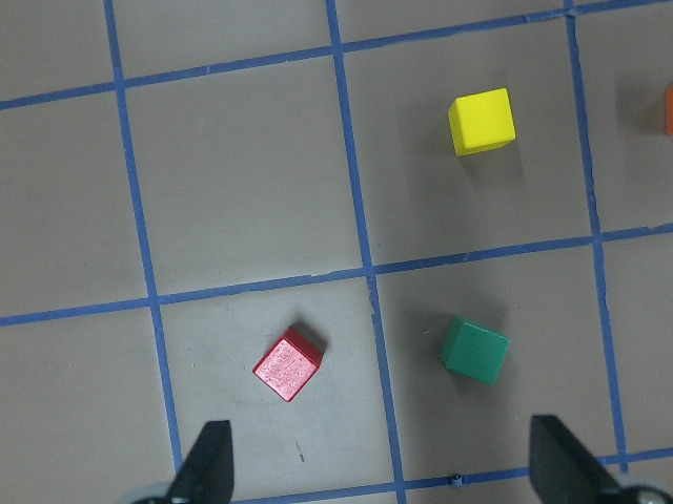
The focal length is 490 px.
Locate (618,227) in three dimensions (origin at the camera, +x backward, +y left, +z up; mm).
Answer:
(-512, -294, 28)

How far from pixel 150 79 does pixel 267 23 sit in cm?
14.0

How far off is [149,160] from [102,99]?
85 mm

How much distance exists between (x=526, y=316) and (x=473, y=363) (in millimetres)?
93

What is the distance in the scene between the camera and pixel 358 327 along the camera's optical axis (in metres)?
0.529

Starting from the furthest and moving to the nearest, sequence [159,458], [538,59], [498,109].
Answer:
1. [159,458]
2. [538,59]
3. [498,109]

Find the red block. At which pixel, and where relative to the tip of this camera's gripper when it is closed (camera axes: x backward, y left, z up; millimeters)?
(287, 368), offset (-324, 64, -56)

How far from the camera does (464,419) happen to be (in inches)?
20.74

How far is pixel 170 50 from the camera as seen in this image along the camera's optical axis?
0.528 metres

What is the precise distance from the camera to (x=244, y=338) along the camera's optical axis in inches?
21.08

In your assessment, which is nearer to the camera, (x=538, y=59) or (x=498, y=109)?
(x=498, y=109)

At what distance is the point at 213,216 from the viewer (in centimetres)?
53.2

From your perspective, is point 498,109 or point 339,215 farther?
point 339,215

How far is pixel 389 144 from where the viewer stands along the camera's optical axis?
0.520 meters

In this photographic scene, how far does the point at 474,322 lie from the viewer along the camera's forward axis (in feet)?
1.715

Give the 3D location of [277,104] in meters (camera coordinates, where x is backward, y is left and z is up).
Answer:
(-0.524, 0.067, 0.161)

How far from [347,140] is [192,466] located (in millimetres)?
441

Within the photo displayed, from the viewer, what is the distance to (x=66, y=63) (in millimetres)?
533
